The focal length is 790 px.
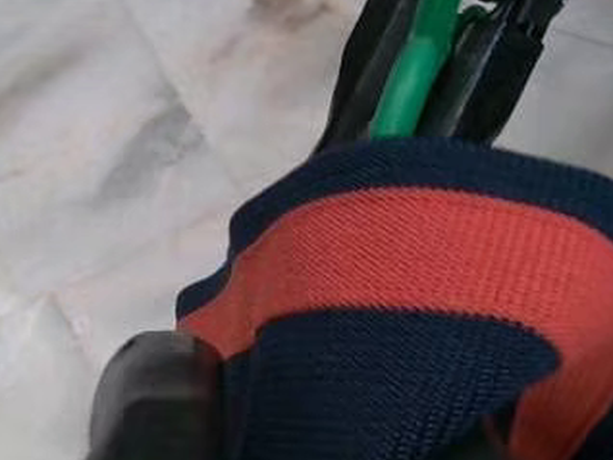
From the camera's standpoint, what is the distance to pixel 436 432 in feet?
0.205

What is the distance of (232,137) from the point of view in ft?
3.503

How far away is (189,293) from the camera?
0.361 ft

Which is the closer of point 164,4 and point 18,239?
point 18,239

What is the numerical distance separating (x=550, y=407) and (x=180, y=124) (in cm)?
103.0

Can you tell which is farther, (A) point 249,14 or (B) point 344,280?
(A) point 249,14

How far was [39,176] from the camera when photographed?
1012 mm

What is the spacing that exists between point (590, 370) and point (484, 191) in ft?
0.062

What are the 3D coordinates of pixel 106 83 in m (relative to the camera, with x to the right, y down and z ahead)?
(-0.280, -0.204, 1.096)

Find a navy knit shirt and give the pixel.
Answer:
(407, 341)

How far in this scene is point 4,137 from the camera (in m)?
1.038

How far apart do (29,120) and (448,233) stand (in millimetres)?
1070

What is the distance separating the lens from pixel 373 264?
7.1 cm

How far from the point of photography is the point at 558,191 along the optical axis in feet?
0.239

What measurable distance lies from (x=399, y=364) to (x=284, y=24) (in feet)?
3.780

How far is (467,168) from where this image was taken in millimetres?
74

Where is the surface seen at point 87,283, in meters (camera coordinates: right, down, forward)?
(-0.270, 0.067, 0.942)

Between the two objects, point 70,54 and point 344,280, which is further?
point 70,54
